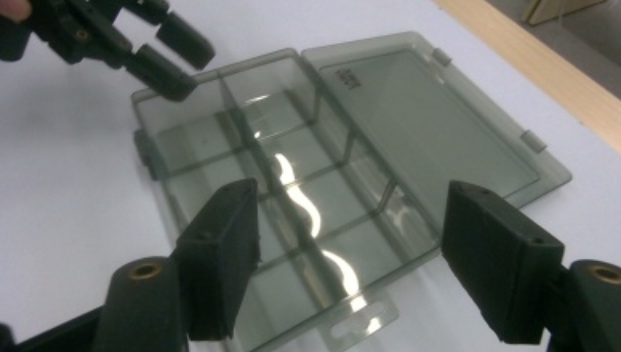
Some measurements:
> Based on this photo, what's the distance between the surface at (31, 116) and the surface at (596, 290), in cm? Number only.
36.8
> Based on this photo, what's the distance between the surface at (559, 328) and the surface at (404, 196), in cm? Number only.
15.6
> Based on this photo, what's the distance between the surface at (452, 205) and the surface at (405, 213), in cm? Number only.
14.0
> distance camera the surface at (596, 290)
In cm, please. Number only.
5.9
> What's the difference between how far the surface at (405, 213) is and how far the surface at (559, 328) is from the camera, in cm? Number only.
16.6
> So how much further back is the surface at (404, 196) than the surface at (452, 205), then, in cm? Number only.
12.5
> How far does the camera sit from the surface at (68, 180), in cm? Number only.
25.8
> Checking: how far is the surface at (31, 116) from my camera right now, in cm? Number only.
28.9
